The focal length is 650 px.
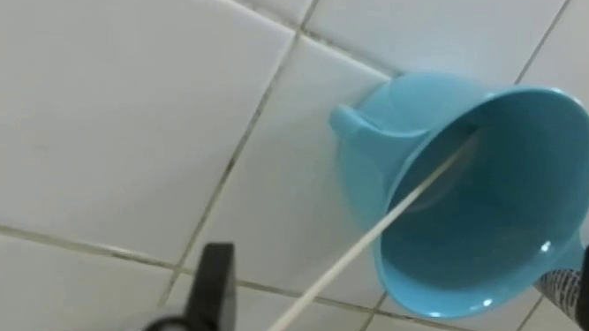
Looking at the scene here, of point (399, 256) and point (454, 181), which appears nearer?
point (399, 256)

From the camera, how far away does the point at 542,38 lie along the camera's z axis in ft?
0.973

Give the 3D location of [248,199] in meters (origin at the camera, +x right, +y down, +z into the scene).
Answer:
(-0.020, 0.015, 0.278)

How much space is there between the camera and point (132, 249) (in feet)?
0.876

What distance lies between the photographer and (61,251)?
10.07 inches

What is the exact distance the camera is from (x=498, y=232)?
0.958ft

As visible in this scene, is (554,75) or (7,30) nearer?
(7,30)

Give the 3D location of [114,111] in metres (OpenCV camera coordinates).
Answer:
(-0.066, -0.020, 0.239)

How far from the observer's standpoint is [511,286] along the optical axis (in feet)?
0.904

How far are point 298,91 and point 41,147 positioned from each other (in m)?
0.100

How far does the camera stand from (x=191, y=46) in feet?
0.782

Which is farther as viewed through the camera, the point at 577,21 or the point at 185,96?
the point at 577,21

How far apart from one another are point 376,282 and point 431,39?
127 millimetres

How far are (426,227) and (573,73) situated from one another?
102 mm

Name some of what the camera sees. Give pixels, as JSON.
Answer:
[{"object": "thin pale stick", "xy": [342, 266]}]

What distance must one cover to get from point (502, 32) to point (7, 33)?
7.88 inches

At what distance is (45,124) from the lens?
0.231 metres

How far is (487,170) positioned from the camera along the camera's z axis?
0.986ft
